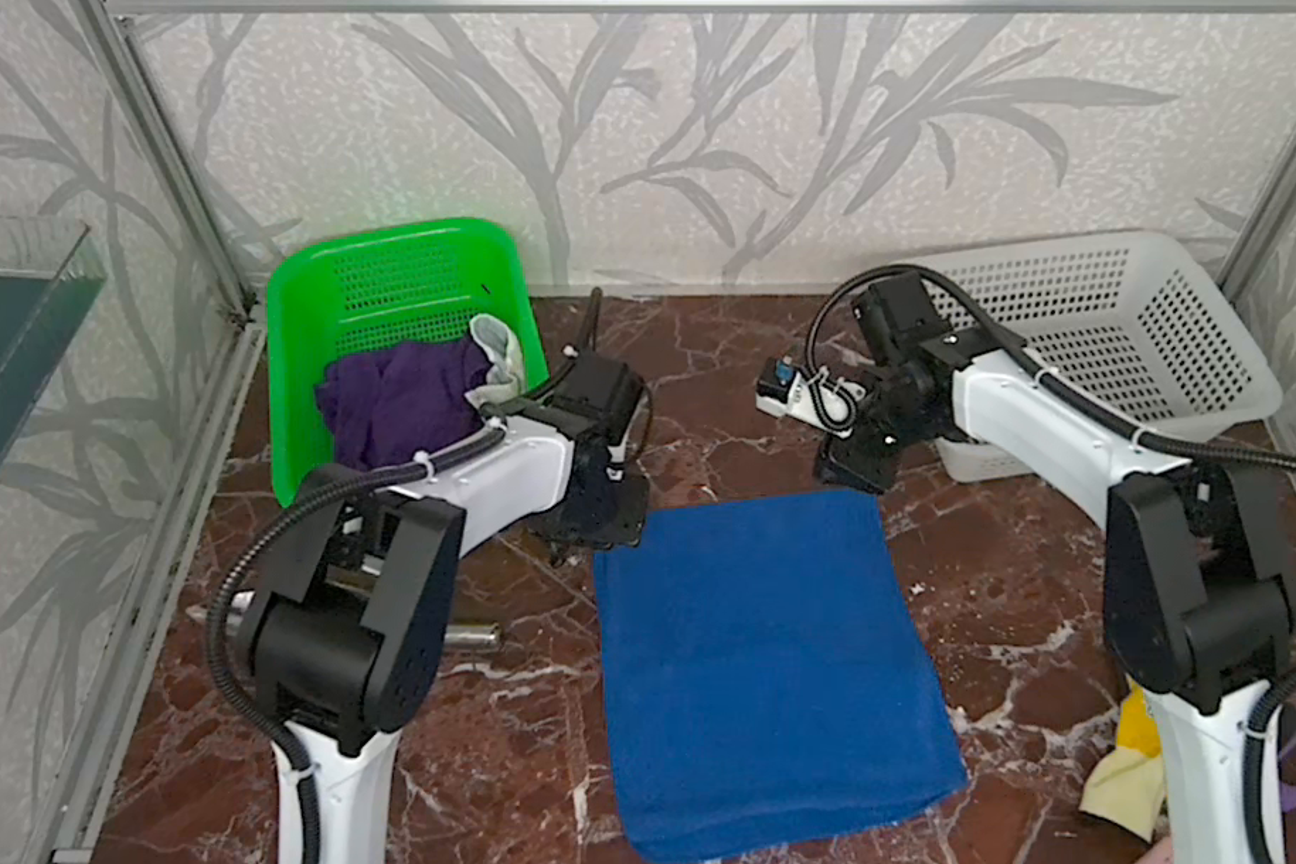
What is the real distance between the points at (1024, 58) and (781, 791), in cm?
74.5
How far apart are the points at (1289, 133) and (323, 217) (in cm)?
107.2
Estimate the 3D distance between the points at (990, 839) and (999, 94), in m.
0.720
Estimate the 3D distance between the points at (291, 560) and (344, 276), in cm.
67.6
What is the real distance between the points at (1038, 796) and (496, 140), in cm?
82.5
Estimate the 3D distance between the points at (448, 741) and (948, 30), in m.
0.815
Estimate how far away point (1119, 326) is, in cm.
120.3
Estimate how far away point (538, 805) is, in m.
0.865
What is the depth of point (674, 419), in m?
1.128
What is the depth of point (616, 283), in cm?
128.4
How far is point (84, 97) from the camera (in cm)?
99.0
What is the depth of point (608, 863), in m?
0.835
